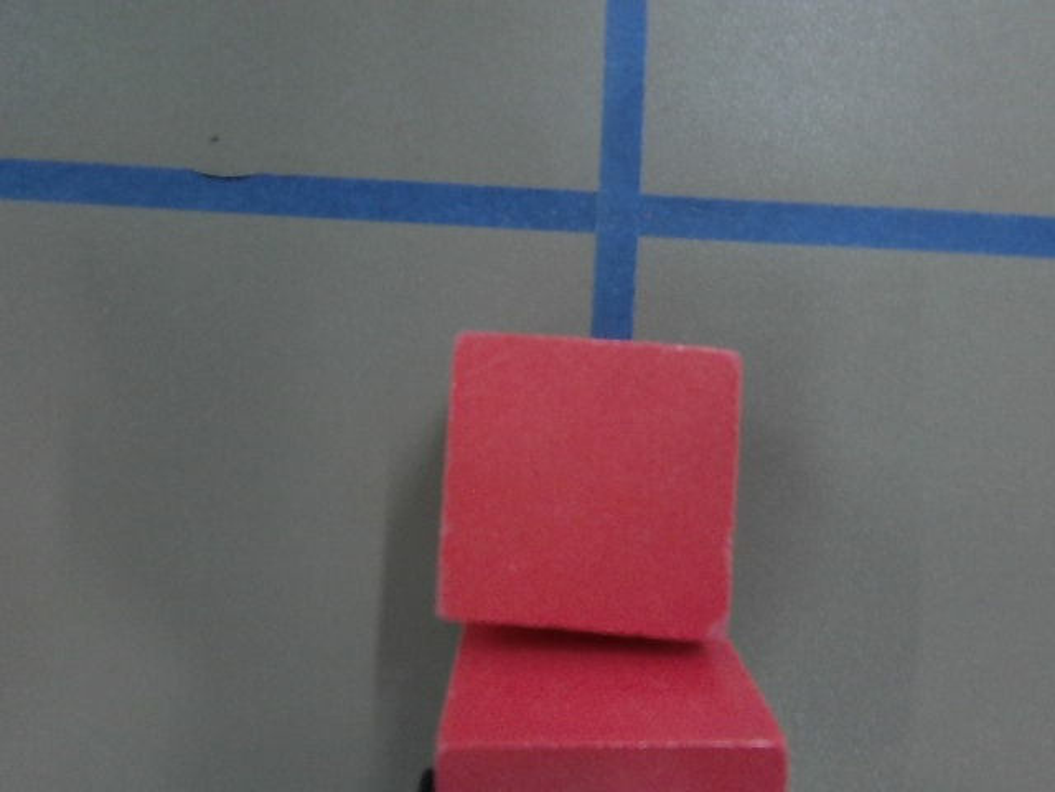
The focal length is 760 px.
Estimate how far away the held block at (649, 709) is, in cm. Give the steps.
True size ≈ 5.0 cm
Endpoints: (444, 709), (768, 709)
Size in the image = 768 − 444 = 324 px
Distance = focal length × true size ÷ size in the image = 760 × 5.0 ÷ 324 = 11.7 cm
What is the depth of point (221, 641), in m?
0.183
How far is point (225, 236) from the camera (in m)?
0.185
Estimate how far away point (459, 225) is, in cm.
18.3
